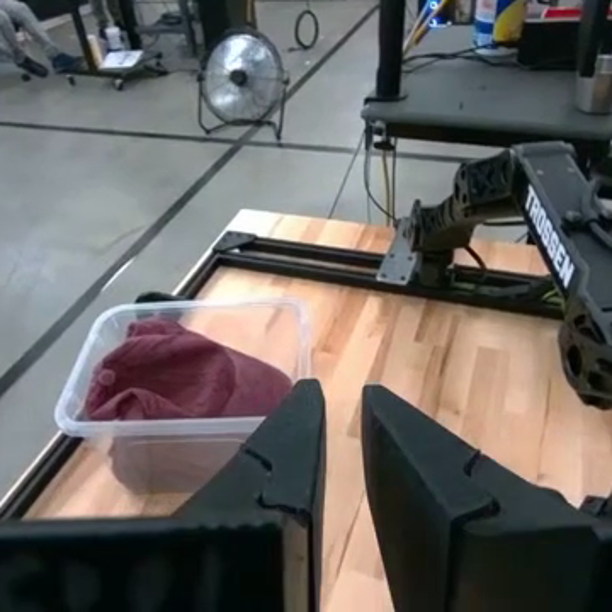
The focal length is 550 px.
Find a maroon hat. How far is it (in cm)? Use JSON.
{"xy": [174, 374], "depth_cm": 58.4}
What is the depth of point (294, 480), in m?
0.067
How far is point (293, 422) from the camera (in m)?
0.085
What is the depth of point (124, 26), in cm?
452.2
